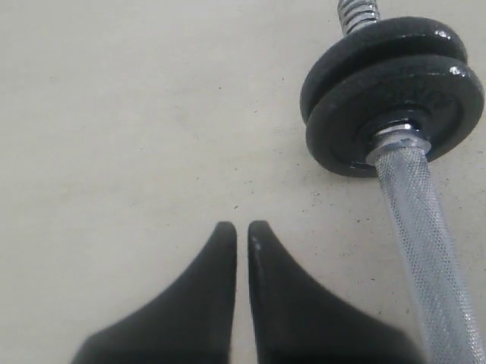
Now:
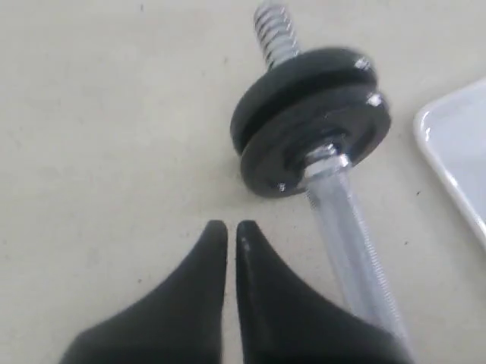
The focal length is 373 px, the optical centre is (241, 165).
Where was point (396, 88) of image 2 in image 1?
out of view
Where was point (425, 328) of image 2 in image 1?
out of view
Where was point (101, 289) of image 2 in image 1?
[319, 223]
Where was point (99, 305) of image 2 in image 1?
[318, 235]
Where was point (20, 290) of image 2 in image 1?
[257, 215]
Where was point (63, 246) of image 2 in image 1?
[287, 185]
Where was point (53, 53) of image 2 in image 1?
[274, 29]
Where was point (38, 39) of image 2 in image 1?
[262, 18]
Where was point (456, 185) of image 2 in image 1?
out of view
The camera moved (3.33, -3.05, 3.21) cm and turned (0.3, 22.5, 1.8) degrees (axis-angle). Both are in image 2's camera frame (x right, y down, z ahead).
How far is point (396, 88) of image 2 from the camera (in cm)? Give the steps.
In image 1: out of view, so can't triangulate
Estimated depth ≈ 32.4 cm
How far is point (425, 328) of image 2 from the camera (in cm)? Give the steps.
In image 1: out of view, so can't triangulate
Estimated depth ≈ 24.4 cm
